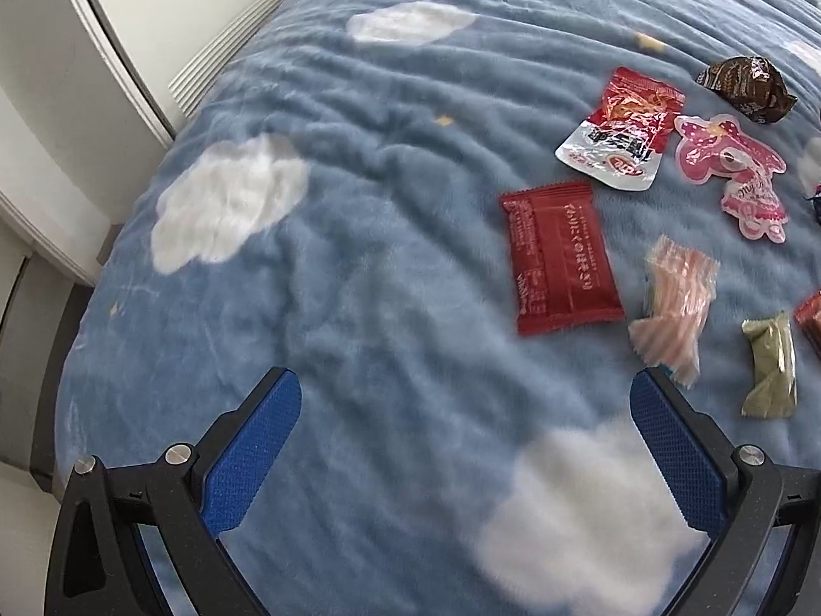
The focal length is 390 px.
Prompt: Along the camera's left-right direction, which way would the flat red packet at (x=559, y=265) have to move to get farther from the brown wrapper: left or right?
Response: left

Prompt: Trimming the image from the bottom edge upward, which of the brown wrapper or the pink striped packet at (x=676, y=316) stays visible longer?
Response: the brown wrapper

Prompt: If the red-and-white pouch at (x=622, y=129) is ranked as more distant from the camera than the pink striped packet at (x=676, y=316), is that ranking correct or wrong?
Response: correct

Prompt: If the camera image is displayed rotated a half-turn, which side, left or right, would the red-and-white pouch at (x=622, y=129) be on relative to the brown wrapper?
Response: right

Prompt: Which vertical rule-of-thirds line is the flat red packet at (x=559, y=265) farther from: left or right?
Response: left

Prompt: If the camera pans left, does the olive sachet at (x=771, y=367) leave the frame later or earlier than whatever is at the centre right now?
Response: earlier

